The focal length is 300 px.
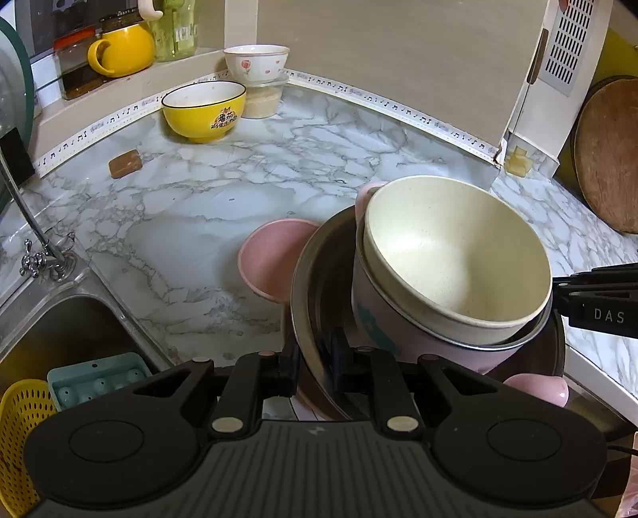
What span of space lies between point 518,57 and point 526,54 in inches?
0.56

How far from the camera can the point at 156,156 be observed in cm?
38.5

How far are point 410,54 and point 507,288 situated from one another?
0.38 meters

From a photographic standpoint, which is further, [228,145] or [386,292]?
[228,145]

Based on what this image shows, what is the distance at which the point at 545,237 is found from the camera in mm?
365

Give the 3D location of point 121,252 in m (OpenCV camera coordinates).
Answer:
(-0.206, -0.013, 0.269)

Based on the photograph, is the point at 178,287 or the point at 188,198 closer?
the point at 178,287

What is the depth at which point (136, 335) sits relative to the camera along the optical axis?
23.2cm

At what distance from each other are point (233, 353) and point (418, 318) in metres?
0.16

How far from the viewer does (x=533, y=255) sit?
0.14 meters

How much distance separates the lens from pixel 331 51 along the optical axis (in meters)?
0.41

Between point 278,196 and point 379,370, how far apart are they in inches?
11.36

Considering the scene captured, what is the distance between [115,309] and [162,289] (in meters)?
0.06

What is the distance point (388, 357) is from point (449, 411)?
34 millimetres

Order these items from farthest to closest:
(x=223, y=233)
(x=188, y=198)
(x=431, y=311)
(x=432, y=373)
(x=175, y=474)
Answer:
(x=188, y=198)
(x=223, y=233)
(x=431, y=311)
(x=432, y=373)
(x=175, y=474)

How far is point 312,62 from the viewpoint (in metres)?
0.45

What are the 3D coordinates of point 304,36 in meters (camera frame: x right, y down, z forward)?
(-0.020, -0.404, 0.415)

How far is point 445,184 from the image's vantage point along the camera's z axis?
170 millimetres

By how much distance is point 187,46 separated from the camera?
375 mm

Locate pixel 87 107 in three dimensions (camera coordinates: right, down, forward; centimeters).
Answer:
(-32.9, -22.7, 28.9)

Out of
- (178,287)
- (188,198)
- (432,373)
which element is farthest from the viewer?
(188,198)

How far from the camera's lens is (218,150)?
0.40m

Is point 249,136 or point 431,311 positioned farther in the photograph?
point 249,136
